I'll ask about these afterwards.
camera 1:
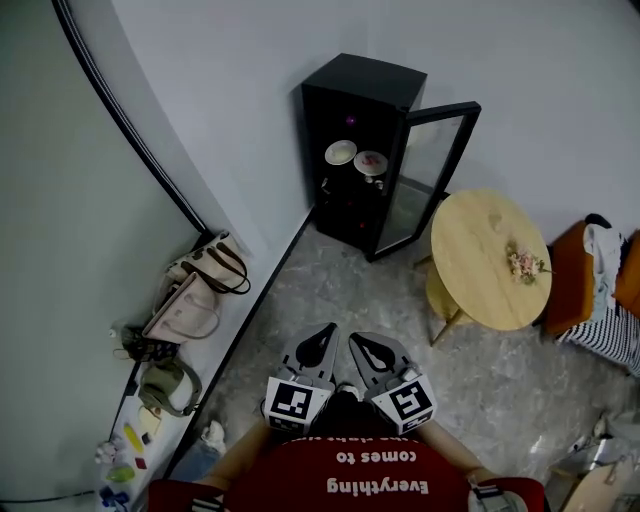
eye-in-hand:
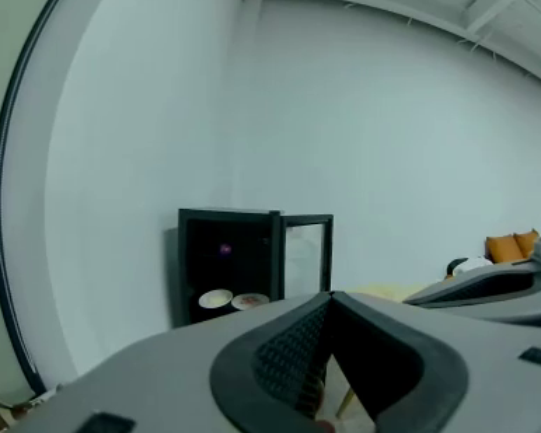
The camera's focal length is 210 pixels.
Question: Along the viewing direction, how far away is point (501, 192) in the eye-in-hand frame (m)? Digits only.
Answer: 1.15

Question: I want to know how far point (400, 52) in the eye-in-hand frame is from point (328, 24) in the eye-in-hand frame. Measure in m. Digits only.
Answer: 0.64

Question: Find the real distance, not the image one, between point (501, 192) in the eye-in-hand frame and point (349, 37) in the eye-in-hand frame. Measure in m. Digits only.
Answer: 1.91

